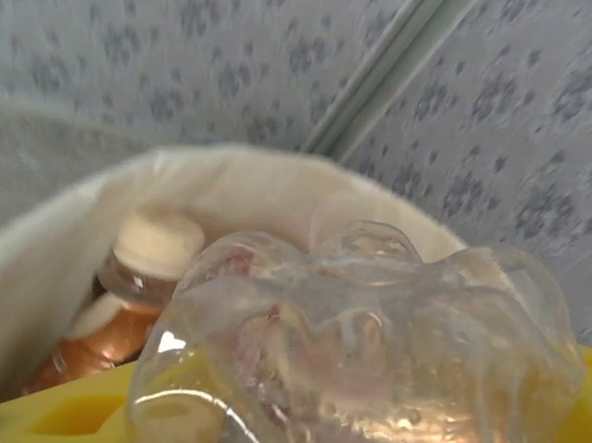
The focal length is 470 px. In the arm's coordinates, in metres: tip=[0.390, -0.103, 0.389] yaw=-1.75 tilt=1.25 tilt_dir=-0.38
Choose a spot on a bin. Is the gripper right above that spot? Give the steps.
Bin: pixel (46, 245)
Where the gripper would land: (367, 363)
Gap right in the picture ~ -0.073 m
Gap up in the picture ~ 0.051 m
Picture right, in the arm's axes = (cos(yaw), sin(yaw)) = (cos(-1.75), sin(-1.75)) = (-0.178, -0.984)
Picture up, in the arm's axes = (-sin(yaw), cos(yaw)) = (0.984, -0.178)
Move = gap right * picture right + gap up * picture up = -0.073 * (-0.178, -0.984) + 0.051 * (0.984, -0.178) = (0.063, 0.063) m
Goal = tip + move = (0.390, -0.103) + (0.063, 0.063) = (0.453, -0.040) m
Length of the move = sqrt(0.063**2 + 0.063**2) = 0.089 m
Lined up (within 0.02 m)? 0.089 >= 0.02, so no
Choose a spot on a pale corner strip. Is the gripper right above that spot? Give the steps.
Pale corner strip: pixel (447, 15)
Where the gripper would land: (367, 363)
Gap right in the picture ~ 0.138 m
Gap up in the picture ~ 0.395 m
Picture right, in the arm's axes = (cos(yaw), sin(yaw)) = (cos(-1.75), sin(-1.75)) = (-0.178, -0.984)
Picture up, in the arm's axes = (-sin(yaw), cos(yaw)) = (0.984, -0.178)
Move = gap right * picture right + gap up * picture up = 0.138 * (-0.178, -0.984) + 0.395 * (0.984, -0.178) = (0.364, -0.206) m
Goal = tip + move = (0.390, -0.103) + (0.364, -0.206) = (0.754, -0.309) m
Length of the move = sqrt(0.364**2 + (-0.206)**2) = 0.418 m
Lined up (within 0.02 m)? 0.418 >= 0.02, so no
